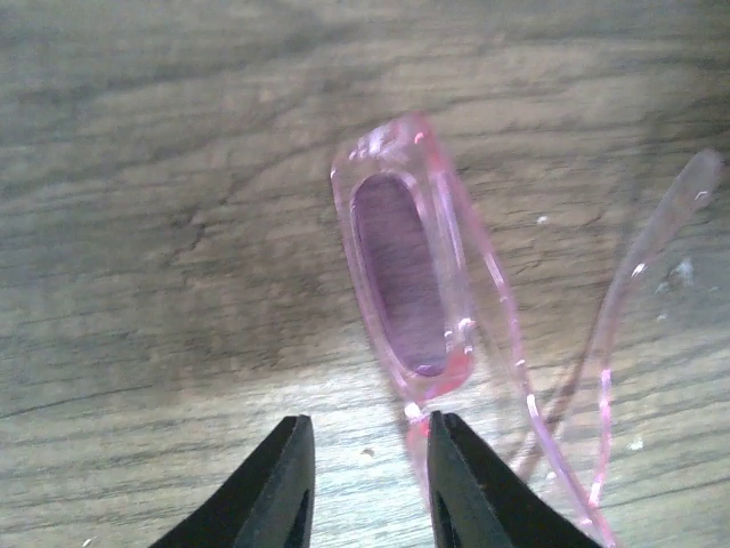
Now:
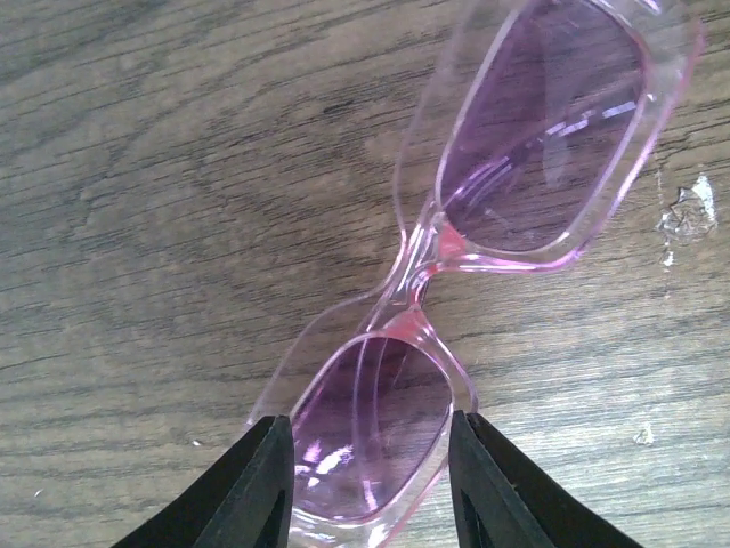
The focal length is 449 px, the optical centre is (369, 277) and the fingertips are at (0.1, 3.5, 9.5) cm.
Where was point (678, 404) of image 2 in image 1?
[658, 419]
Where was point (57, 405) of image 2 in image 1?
[129, 442]
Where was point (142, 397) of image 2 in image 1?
[229, 430]
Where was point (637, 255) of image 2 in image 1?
[644, 310]
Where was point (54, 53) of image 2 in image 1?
[186, 70]
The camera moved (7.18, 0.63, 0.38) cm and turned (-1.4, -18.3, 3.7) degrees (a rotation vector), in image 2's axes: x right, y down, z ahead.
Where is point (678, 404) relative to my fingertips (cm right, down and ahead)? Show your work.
Match in image 1: (658, 419)
Lens distortion: small
Corrected for the turn = (658, 419) rotated by (1.4, 18.3, -3.7) degrees = (933, 422)
Shift in x = 933 - 678 = 255 px
Pixels from centre = 933 - 369 = 564 px
Depth = (focal length * move right - pixels from centre * move ahead) / shift = (449 * 7.18 - 564 * 0.38) / 255 = (3223.82 - 214.32) / 255 = 3009.5 / 255 = 11.8 cm
Right of the camera = (x - centre x) * depth / focal length = (678 - 369) * 11.8 / 449 = 8.1 cm
Down from the camera = (y - centre y) * depth / focal length = (404 - 277) * 11.8 / 449 = 3.3 cm
Offset = (right, down, depth) - fingertips = (8.1, 3.3, 11.8) - (0.1, 3.5, 9.5) = (8.0, -0.2, 2.3) cm
Is that point where the fingertips would close? no
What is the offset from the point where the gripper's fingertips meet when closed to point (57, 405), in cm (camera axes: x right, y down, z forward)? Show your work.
Match in image 1: (129, 442)
Lens distortion: small
Corrected for the turn = (129, 442) rotated by (1.4, 18.3, -3.7) degrees = (302, 423)
Shift in x = 302 - 57 = 245 px
Pixels from centre = 302 - 369 = -67 px
Depth = (focal length * move right - pixels from centre * move ahead) / shift = (449 * 7.18 - (-67) * 0.38) / 245 = (3223.82 - (-25.46)) / 245 = 3249.28 / 245 = 13.3 cm
Right of the camera ≈ -9.4 cm
Down from the camera ≈ 3.8 cm
Offset = (right, down, depth) - fingertips = (-9.4, 3.8, 13.3) - (0.1, 3.5, 9.5) = (-9.5, 0.3, 3.8) cm
Is that point where the fingertips would close? no
